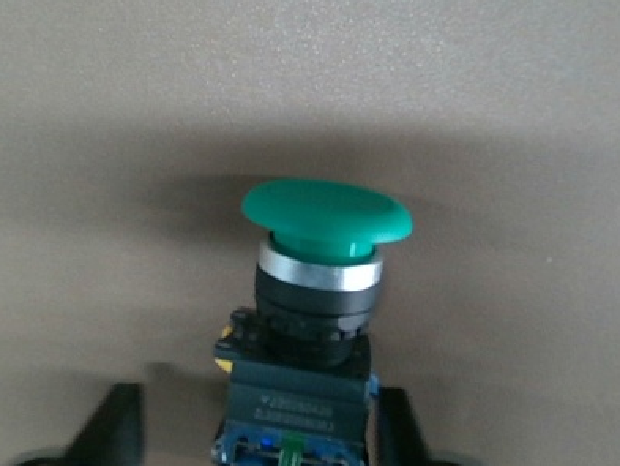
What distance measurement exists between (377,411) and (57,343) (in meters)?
0.089

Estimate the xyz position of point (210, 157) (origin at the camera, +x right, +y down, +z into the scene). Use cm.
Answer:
(-2.6, -2.0, 15.6)

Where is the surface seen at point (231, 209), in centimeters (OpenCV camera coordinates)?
(-2.1, -0.6, 15.9)

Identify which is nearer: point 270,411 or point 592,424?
point 270,411

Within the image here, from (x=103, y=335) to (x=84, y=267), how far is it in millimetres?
20

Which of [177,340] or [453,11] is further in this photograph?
[177,340]

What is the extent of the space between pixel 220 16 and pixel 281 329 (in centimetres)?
7.7

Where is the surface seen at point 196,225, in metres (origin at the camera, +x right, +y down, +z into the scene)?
(-0.030, -0.002, 0.161)

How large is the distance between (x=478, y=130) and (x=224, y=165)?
0.065 metres

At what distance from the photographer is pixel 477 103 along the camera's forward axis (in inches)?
5.88

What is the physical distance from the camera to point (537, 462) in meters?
0.171

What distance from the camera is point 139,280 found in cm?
16.5

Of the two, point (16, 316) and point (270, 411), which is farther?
point (16, 316)

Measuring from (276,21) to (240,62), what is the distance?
13 mm

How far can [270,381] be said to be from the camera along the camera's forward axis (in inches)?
5.61

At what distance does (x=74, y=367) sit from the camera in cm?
17.2

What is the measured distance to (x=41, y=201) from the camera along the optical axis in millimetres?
161

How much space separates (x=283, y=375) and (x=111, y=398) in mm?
42

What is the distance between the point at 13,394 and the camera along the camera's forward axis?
0.175m

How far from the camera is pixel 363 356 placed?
0.149m

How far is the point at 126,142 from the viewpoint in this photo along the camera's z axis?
15.6cm
